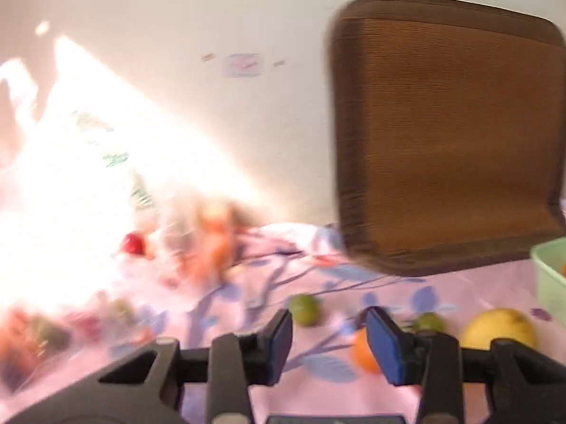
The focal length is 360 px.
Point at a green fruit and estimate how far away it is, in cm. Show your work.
Position in the image: (304, 309)
Edges: (302, 293), (308, 327)
Span in the image = sqrt((308 - 302)^2 + (327 - 293)^2) = 35 px
Physical span: about 3.0 cm
Depth = focal length * physical span / span in the image = 360 * 3.0 / 35 = 30.9 cm
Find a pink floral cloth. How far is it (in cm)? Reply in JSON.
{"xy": [280, 398], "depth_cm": 22.6}
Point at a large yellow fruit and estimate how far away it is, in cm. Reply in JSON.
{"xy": [498, 329], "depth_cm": 23.1}
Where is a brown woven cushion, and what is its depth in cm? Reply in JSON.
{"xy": [451, 132], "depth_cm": 41.8}
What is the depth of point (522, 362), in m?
0.082
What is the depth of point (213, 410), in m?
0.063
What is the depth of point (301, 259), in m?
0.412
